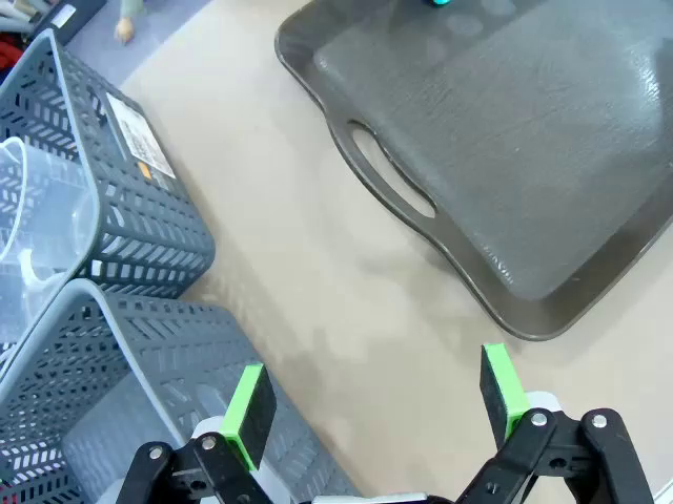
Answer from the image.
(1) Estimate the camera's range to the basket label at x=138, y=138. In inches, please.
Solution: around 10.0 inches
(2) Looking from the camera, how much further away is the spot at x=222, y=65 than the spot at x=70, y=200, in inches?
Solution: around 2.5 inches
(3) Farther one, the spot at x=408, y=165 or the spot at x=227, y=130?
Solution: the spot at x=227, y=130
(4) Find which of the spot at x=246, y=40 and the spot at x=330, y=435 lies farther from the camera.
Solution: the spot at x=246, y=40
